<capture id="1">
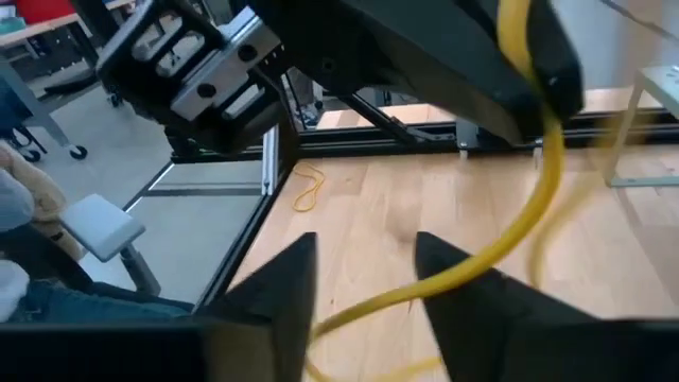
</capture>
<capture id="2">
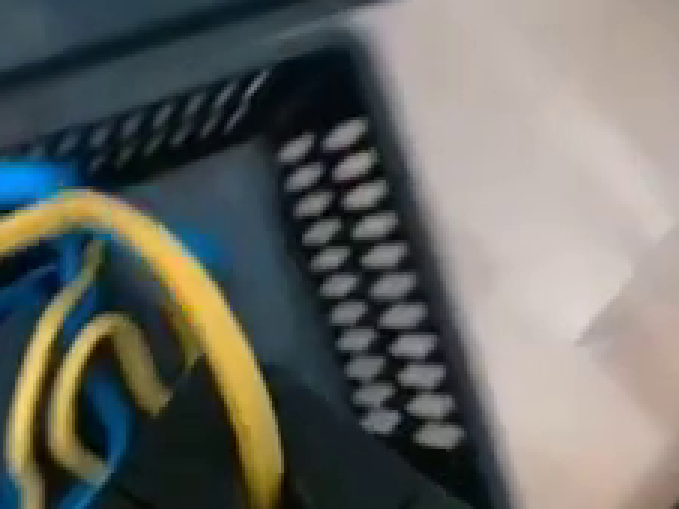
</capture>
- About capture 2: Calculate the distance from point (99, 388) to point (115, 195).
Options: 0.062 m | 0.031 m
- 0.062 m
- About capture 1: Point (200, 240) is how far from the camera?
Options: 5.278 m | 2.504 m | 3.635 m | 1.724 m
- 1.724 m
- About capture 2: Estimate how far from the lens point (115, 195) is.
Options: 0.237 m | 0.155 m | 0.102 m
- 0.237 m
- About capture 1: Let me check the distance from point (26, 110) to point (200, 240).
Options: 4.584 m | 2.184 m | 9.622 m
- 2.184 m
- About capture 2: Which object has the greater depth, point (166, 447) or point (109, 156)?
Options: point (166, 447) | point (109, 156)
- point (109, 156)
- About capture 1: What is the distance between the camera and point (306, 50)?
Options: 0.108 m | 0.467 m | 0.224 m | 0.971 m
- 0.108 m
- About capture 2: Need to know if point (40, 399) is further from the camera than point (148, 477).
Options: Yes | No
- Yes
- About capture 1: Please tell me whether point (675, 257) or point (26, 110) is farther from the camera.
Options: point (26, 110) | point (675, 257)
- point (26, 110)
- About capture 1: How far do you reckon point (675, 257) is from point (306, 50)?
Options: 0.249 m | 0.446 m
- 0.446 m
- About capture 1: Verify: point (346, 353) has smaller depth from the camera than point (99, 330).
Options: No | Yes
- No
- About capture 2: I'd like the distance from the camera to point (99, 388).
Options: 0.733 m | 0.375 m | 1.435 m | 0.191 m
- 0.191 m
